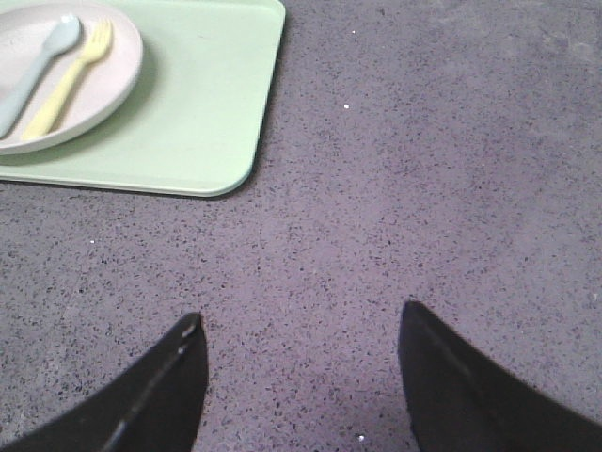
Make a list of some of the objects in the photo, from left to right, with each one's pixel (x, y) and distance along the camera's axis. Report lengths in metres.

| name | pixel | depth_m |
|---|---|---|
| light blue spoon | [65, 35] | 0.457 |
| yellow fork | [97, 45] | 0.456 |
| white plate | [106, 85] | 0.431 |
| light green tray | [191, 121] | 0.404 |

